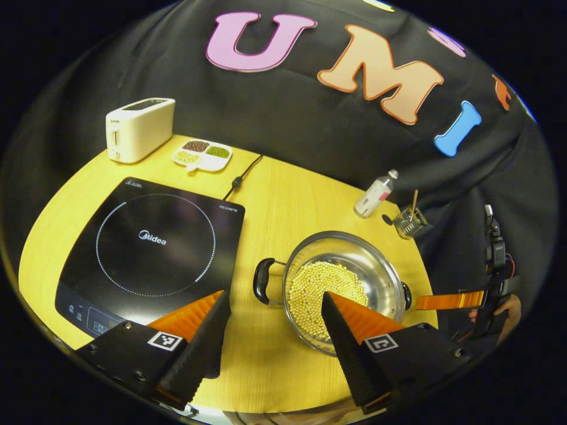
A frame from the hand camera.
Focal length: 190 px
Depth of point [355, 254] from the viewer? 0.361 metres.
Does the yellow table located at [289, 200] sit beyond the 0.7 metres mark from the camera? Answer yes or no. No.
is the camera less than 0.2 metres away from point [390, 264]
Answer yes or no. No.
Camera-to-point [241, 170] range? 0.513 metres.
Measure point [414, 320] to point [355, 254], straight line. 0.287 metres.
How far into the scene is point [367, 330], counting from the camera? 0.081 metres.
